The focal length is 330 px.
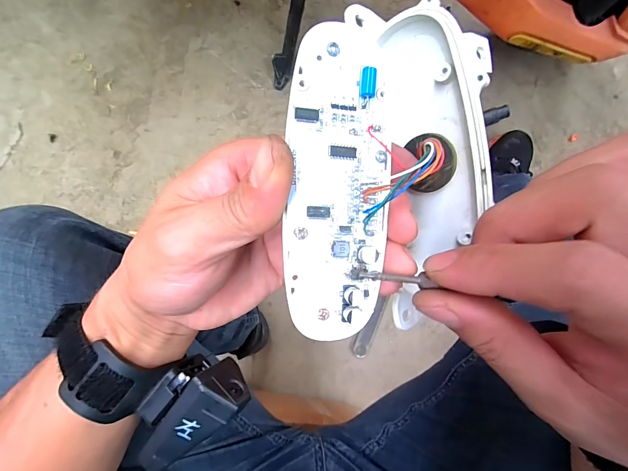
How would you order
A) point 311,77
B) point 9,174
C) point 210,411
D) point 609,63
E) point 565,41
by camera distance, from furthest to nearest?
point 609,63
point 9,174
point 565,41
point 210,411
point 311,77

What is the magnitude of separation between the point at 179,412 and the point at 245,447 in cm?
18.2

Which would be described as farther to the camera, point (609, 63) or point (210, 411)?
point (609, 63)

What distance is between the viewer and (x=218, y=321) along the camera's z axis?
0.590 ft

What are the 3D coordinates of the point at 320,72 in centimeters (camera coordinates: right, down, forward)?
(0.2, -6.0, 11.9)

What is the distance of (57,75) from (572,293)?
0.905m

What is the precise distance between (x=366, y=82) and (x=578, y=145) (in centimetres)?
86.9

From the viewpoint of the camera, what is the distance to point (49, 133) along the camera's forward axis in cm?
66.8

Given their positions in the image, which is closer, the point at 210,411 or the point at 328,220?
the point at 328,220

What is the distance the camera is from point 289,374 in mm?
677

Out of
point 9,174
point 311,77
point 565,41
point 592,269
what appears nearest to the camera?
point 592,269

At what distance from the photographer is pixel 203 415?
0.180 m

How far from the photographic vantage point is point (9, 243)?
0.678 feet

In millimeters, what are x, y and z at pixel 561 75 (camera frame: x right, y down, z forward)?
(562, -364, 741)

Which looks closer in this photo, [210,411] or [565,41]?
[210,411]

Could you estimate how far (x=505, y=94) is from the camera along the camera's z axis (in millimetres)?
714

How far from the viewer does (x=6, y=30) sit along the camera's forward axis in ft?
2.226

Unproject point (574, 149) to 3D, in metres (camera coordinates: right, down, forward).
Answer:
(0.598, -0.197, 0.750)

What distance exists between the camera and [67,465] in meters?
0.179

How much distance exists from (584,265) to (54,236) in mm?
288

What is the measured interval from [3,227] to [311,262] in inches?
8.73

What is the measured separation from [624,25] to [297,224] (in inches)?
25.61

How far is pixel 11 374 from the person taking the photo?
209 millimetres
